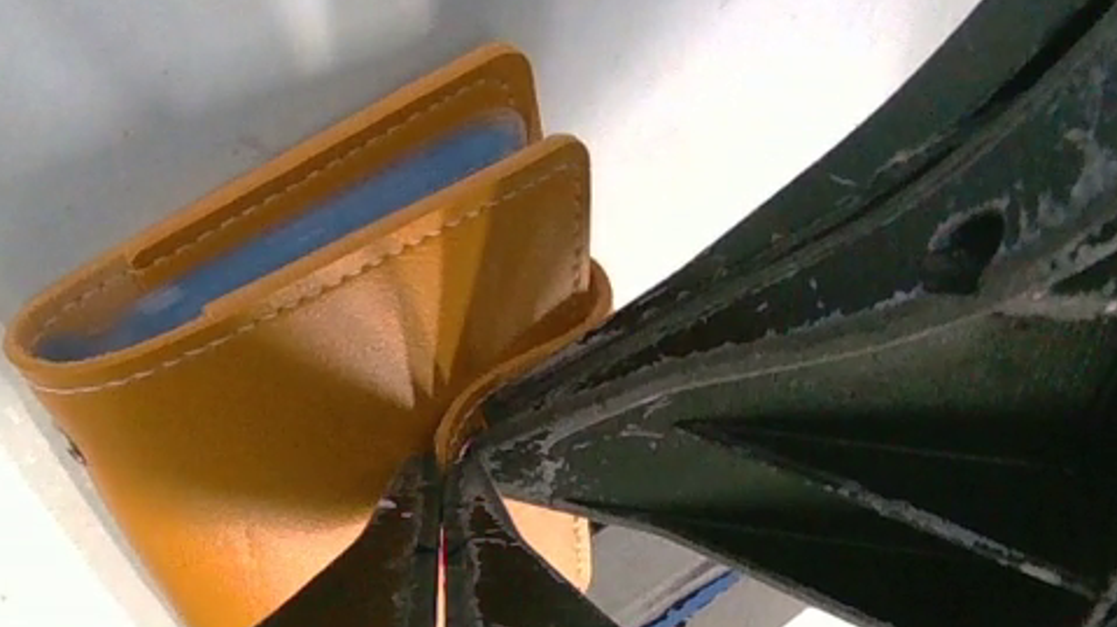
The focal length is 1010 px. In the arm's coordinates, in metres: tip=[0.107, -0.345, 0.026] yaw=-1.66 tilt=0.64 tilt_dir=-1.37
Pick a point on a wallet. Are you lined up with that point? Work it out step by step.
Wallet: at (271, 353)
Spot straight below the gripper: (373, 411)
Offset right in the image ~ -0.022 m
Offset up in the image ~ 0.032 m
Image right, in the arm's axes = (cos(yaw), sin(yaw)) = (cos(-1.66), sin(-1.66)) = (-0.089, -0.996)
Image up, in the arm's axes = (-sin(yaw), cos(yaw)) = (0.996, -0.089)
Move = offset right * image right + offset up * image up = -0.022 * (-0.089, -0.996) + 0.032 * (0.996, -0.089) = (0.034, 0.019) m
New position = tip + move = (0.107, -0.345) + (0.034, 0.019) = (0.141, -0.326) m
Length of the move = sqrt(0.034**2 + 0.019**2) = 0.039 m
Lined up (within 0.02 m)? 0.039 >= 0.02, so no
